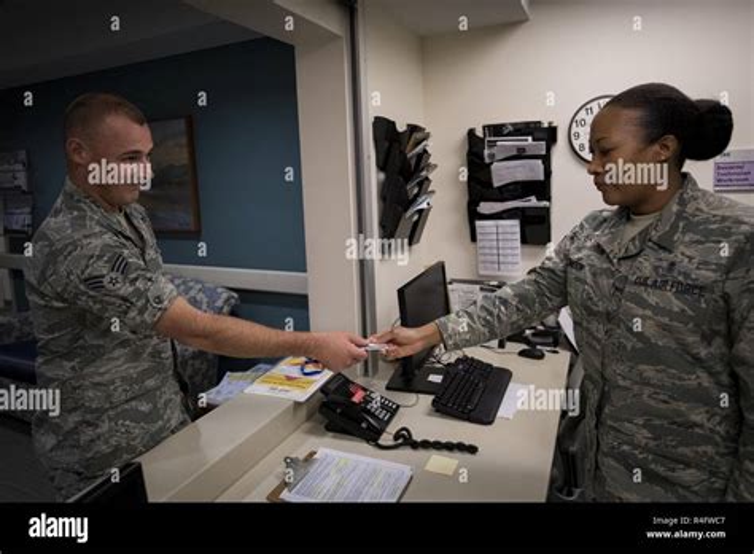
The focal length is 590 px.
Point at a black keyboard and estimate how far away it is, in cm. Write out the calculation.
Pixel: (473, 390)
Opposite edges: (433, 403), (511, 376)
Size in the image = sqrt((511 - 433)^2 + (403 - 376)^2) = 83 px
Actual size: about 22.1 cm
Depth = focal length * actual size / size in the image = 590 * 22.1 / 83 = 157.1 cm
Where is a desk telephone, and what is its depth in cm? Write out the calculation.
Pixel: (371, 417)
Opposite edges: (320, 390), (476, 452)
Size in the image = sqrt((476 - 320)^2 + (452 - 390)^2) = 168 px
Actual size: about 40.5 cm
Depth = focal length * actual size / size in the image = 590 * 40.5 / 168 = 142.2 cm
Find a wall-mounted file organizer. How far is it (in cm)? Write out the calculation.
Pixel: (403, 179)
Opposite edges: (393, 121), (409, 244)
Size in the image = sqrt((409 - 393)^2 + (244 - 121)^2) = 124 px
Actual size: about 38.6 cm
Depth = focal length * actual size / size in the image = 590 * 38.6 / 124 = 183.7 cm
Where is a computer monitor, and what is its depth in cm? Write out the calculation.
Pixel: (419, 314)
Opposite edges: (414, 392), (428, 268)
Size in the image = sqrt((428 - 414)^2 + (392 - 268)^2) = 125 px
Actual size: about 35.4 cm
Depth = focal length * actual size / size in the image = 590 * 35.4 / 125 = 167.1 cm
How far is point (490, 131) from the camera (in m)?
2.094
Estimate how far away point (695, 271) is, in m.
1.066
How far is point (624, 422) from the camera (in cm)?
114.8
